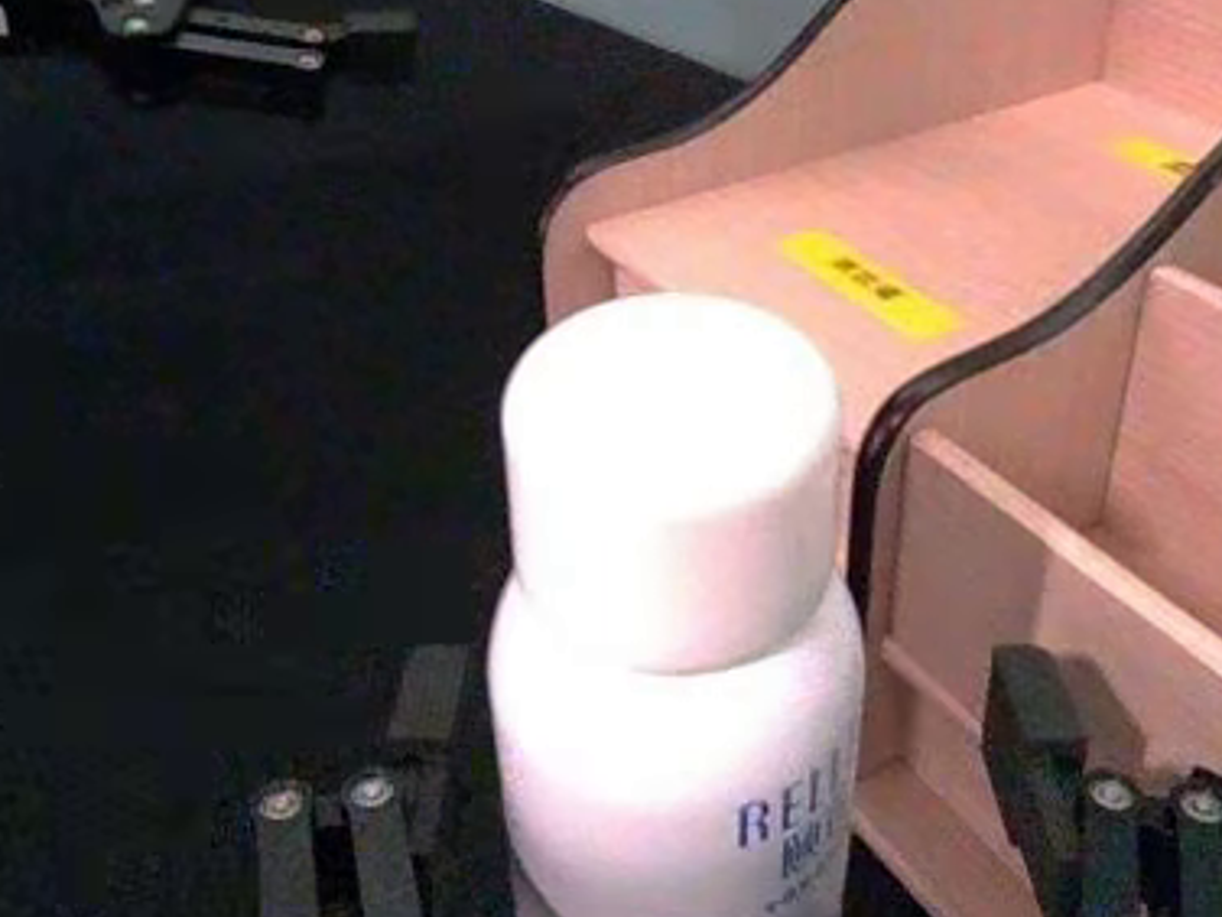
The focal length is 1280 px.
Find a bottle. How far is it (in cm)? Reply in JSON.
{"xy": [674, 629], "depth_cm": 12.7}
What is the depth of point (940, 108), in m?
0.345
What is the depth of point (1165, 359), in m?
0.235
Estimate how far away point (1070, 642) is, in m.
0.192
